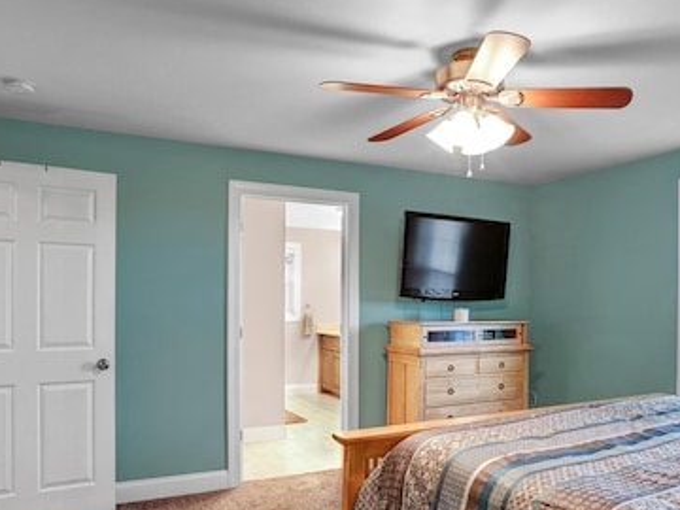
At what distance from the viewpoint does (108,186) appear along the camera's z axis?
3.57 meters

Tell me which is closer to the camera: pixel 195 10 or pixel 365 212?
pixel 195 10

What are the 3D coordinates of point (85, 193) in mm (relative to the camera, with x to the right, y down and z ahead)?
(-1474, -346, 3518)

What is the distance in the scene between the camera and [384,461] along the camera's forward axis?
215 cm

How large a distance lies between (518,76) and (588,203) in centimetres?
229

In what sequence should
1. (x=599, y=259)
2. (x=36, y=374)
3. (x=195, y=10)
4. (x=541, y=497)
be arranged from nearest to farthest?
1. (x=541, y=497)
2. (x=195, y=10)
3. (x=36, y=374)
4. (x=599, y=259)

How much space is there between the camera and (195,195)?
402 cm

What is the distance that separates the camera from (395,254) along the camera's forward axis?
15.2 ft

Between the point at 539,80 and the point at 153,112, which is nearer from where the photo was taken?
the point at 539,80

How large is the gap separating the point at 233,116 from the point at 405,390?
7.56 ft

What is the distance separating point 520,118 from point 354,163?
149 centimetres

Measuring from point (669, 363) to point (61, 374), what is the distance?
3974mm

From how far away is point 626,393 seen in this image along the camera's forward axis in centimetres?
418

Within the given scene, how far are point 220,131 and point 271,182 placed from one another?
1.96 ft

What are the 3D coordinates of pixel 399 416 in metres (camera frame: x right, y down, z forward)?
(0.47, 1.26, 4.33)

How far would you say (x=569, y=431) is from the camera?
85.6 inches

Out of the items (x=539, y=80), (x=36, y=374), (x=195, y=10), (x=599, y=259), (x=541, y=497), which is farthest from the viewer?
(x=599, y=259)

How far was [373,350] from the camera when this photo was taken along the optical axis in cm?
449

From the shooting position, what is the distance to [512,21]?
7.25 ft

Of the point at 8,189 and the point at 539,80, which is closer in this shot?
the point at 539,80

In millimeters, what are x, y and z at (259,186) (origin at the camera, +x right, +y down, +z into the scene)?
(-557, -478, 4185)

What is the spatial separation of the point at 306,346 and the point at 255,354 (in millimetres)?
2586

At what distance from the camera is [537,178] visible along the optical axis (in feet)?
16.2
